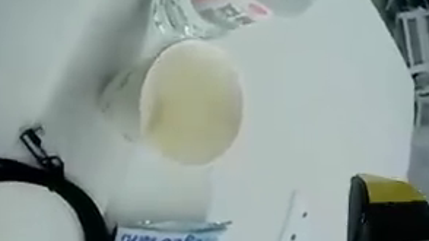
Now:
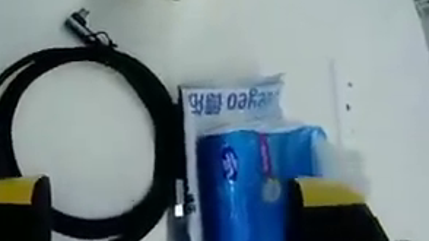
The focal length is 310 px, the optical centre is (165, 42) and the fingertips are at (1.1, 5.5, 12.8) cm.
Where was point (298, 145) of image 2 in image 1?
out of view
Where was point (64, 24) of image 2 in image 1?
[19, 137]
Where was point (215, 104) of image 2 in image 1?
out of view
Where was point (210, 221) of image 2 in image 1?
out of view
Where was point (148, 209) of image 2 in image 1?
out of view
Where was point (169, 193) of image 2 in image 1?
out of view
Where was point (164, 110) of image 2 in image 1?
[97, 236]
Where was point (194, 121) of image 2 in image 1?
out of view
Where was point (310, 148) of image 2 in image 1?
out of view
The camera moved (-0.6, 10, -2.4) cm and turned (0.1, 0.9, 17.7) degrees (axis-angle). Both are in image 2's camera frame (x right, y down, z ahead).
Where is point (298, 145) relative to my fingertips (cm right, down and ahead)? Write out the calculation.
Same point in image 1: out of view, so can't triangulate
Estimated depth ≈ 18.2 cm
Right of the camera ≈ 8.7 cm
Down from the camera ≈ 6.7 cm
Offset = (right, down, depth) − fingertips = (8.7, 6.7, 18.2) − (1.1, 5.5, 12.8) = (7.6, 1.2, 5.4) cm
Between the fingers? no
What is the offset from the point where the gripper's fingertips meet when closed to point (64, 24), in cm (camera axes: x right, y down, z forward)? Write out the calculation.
Same point in image 1: (19, 137)
Lens distortion: too large to triangulate
Estimated depth ≈ 21.0 cm
Right of the camera ≈ -7.1 cm
Down from the camera ≈ -1.3 cm
Offset = (right, down, depth) − fingertips = (-7.1, -1.3, 21.0) − (1.1, 5.5, 12.8) = (-8.2, -6.8, 8.2) cm
Between the fingers? no
